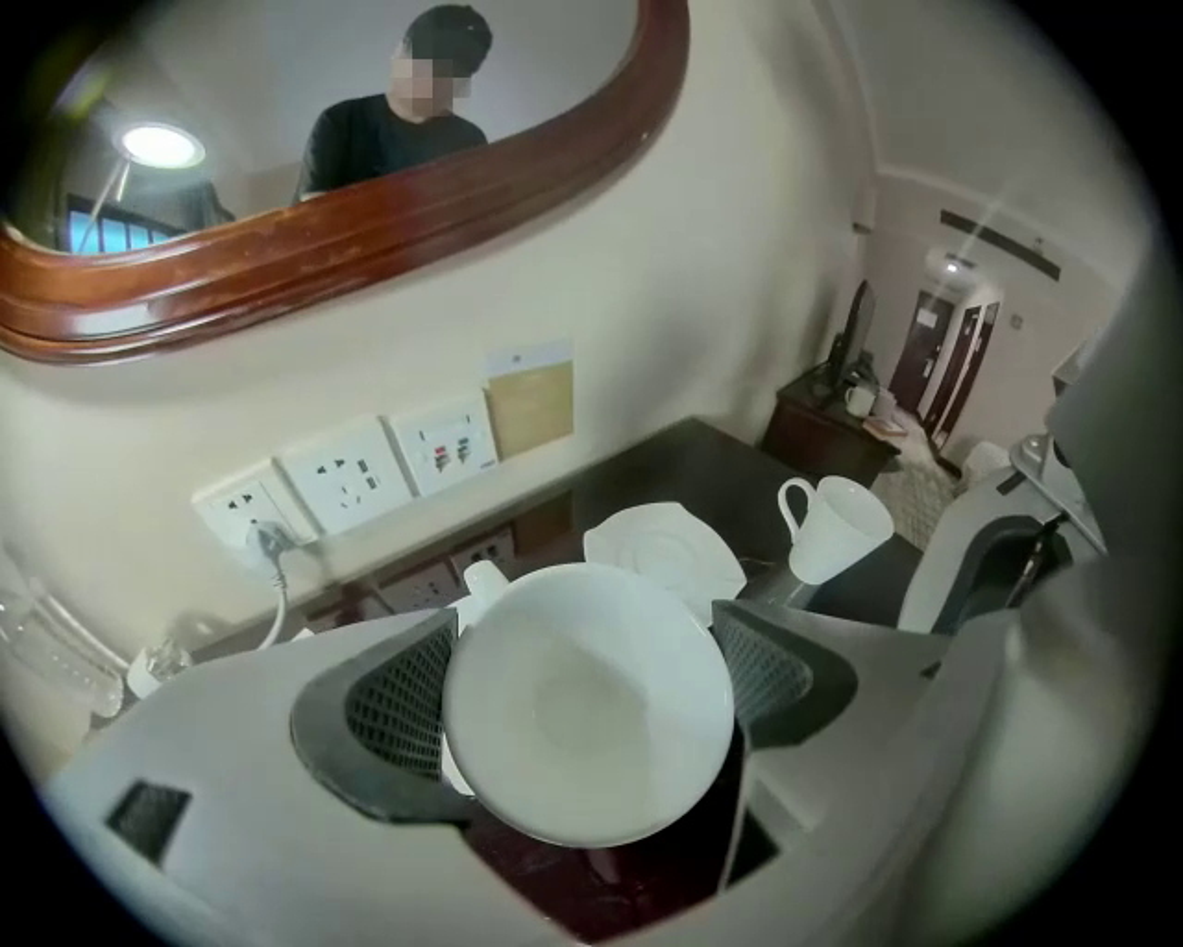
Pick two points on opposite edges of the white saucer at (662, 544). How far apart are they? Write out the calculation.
Actual size ≈ 14.6 cm
Edge pixels: (609, 520), (739, 591)
Size in pixels = √((739 − 609)² + (591 − 520)²) = 148 px
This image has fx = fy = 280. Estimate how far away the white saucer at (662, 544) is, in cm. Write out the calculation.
Distance from the camera = focal length × actual size / size in pixels = 280 × 14.6 / 148 = 27.6 cm
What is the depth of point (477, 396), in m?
0.245
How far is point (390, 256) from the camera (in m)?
0.133
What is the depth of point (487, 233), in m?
0.165
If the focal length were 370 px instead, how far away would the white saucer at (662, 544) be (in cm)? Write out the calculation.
Distance from the camera = focal length × actual size / size in pixels = 370 × 14.6 / 148 = 36.5 cm
